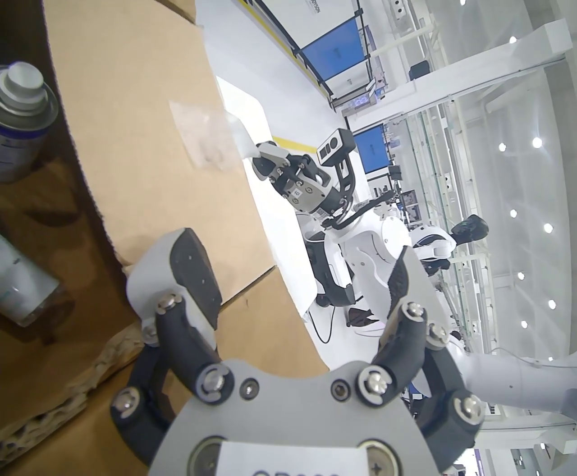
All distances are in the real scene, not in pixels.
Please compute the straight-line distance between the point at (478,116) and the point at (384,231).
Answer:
24.5 feet
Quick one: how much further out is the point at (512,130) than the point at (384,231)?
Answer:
14.4 feet
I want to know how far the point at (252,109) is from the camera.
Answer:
1.8 feet
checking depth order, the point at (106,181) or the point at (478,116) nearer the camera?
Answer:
the point at (106,181)
